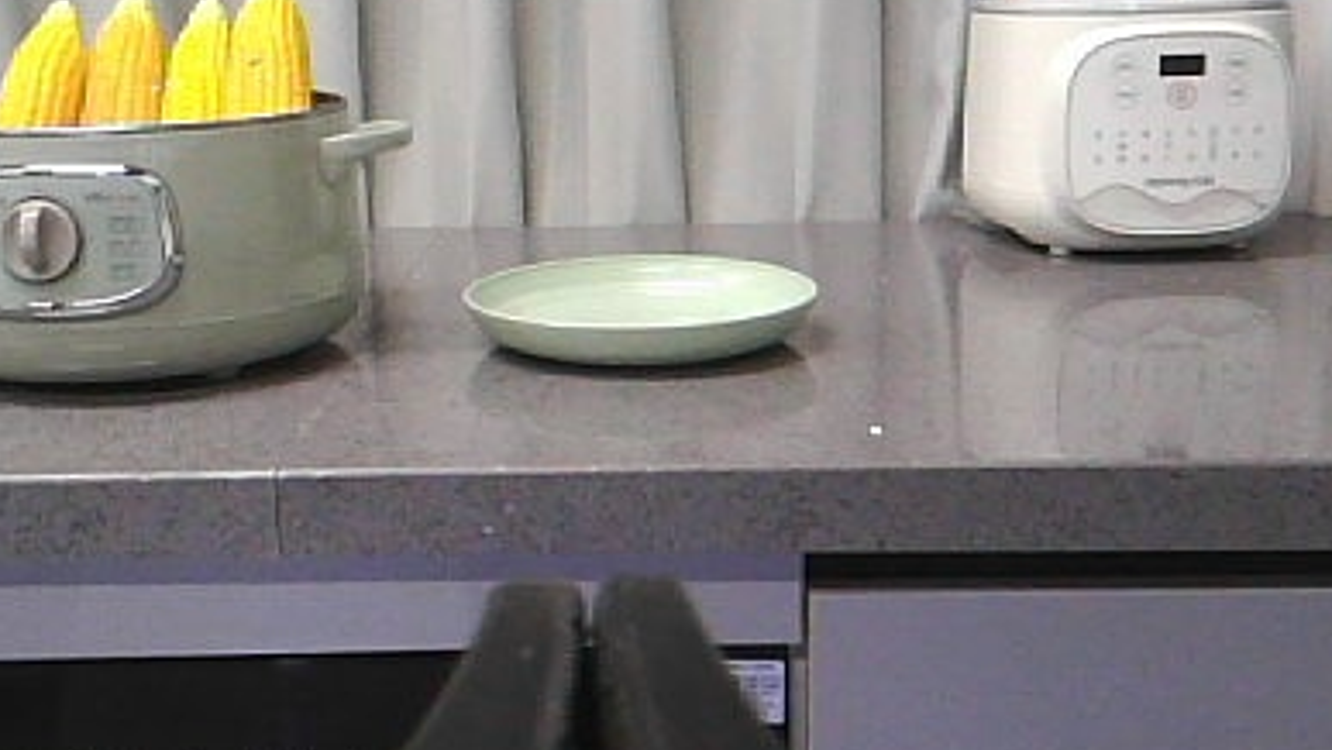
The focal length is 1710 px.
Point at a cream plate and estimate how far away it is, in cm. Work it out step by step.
Location: (717, 318)
Opposite edges: (469, 309), (810, 309)
Apparent span = 810 - 469 = 341 px
Real span ≈ 18.0 cm
Distance from the camera = focal length * real span / apparent span = 1710 * 18.0 / 341 = 90.3 cm
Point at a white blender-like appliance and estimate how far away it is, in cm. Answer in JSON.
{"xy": [1130, 91], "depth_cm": 107.0}
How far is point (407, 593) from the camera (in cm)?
73.4
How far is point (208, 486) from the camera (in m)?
0.714
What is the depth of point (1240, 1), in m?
1.098
